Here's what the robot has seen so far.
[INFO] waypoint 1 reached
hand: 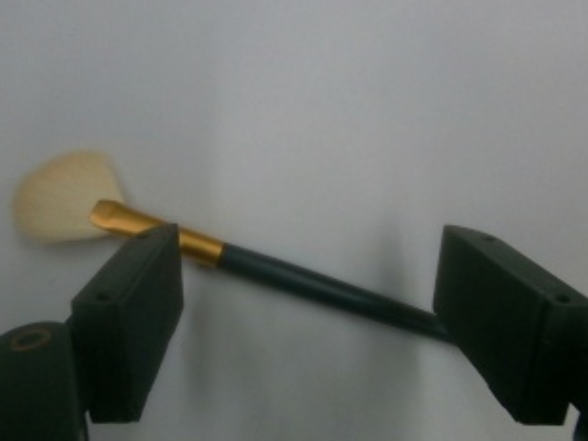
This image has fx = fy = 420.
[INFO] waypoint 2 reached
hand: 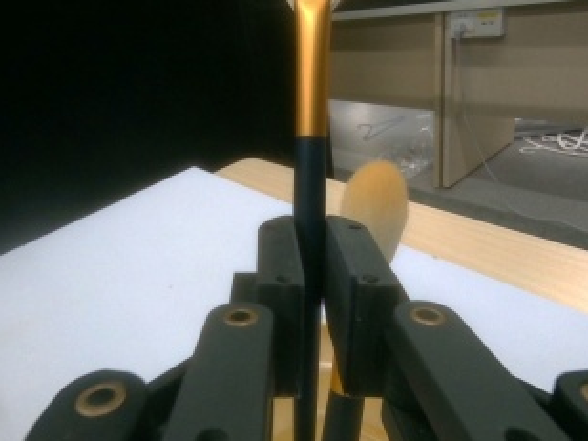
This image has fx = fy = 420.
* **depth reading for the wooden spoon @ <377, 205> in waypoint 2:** 0.143 m
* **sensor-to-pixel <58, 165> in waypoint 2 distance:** 0.753 m
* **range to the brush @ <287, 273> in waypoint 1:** 0.113 m
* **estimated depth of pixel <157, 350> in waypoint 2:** 0.301 m
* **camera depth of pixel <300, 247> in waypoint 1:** 0.122 m
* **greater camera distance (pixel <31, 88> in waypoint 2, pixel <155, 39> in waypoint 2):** pixel <155, 39> in waypoint 2
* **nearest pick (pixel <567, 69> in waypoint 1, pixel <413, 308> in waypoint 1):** pixel <413, 308> in waypoint 1
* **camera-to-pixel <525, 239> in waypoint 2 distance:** 0.385 m
